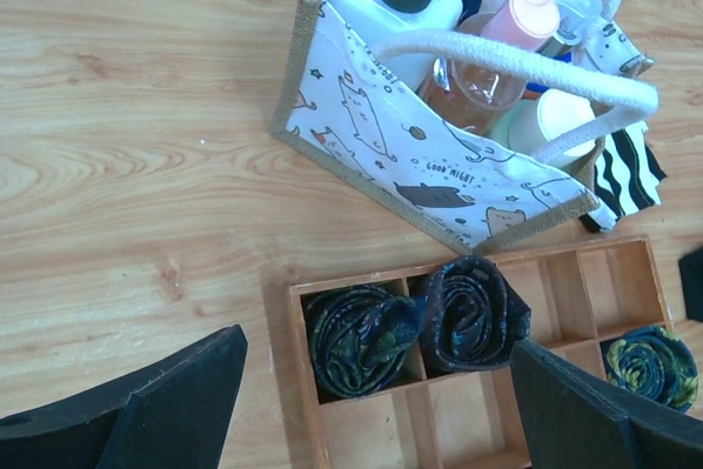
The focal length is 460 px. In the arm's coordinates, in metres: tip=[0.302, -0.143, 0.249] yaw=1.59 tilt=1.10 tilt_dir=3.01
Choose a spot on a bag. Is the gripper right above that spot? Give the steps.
Bag: pixel (432, 153)
Where the gripper would land: (305, 362)
Gap right in the picture ≈ 0.066 m
Gap up in the picture ≈ 0.133 m
Picture right, in the arm's axes = (cos(yaw), sin(yaw)) = (cos(1.59), sin(1.59)) = (-0.019, 1.000)
Picture up, in the arm's axes = (-sin(yaw), cos(yaw)) = (-1.000, -0.019)
Move = gap right × picture right + gap up × picture up = 0.066 × (-0.019, 1.000) + 0.133 × (-1.000, -0.019) = (-0.134, 0.063) m
New position = tip + move = (0.302, -0.143) + (-0.134, 0.063) = (0.168, -0.080) m
Length of the move = √((-0.134)² + 0.063²) = 0.148 m
Lined up (within 0.02 m)? 0.148 ≥ 0.02, so no
